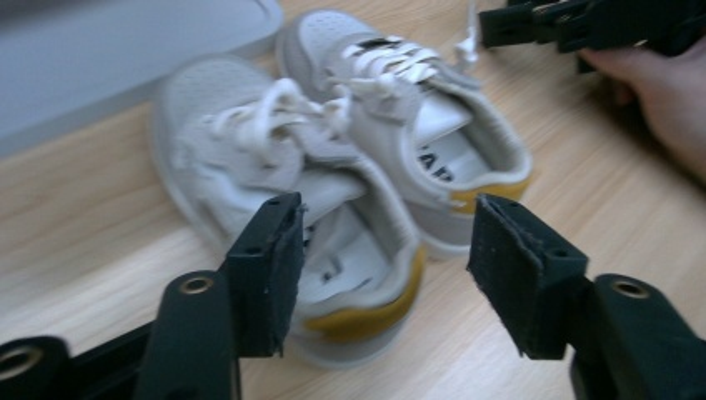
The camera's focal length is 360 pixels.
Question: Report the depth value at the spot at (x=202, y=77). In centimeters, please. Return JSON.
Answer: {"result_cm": 16.3}

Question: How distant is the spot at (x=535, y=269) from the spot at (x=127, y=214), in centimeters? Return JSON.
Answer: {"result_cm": 17.3}

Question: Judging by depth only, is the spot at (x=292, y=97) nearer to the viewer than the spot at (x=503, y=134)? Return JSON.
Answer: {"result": true}

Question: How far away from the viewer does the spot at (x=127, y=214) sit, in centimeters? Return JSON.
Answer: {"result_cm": 16.9}

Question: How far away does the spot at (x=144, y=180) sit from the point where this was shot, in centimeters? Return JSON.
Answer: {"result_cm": 17.7}

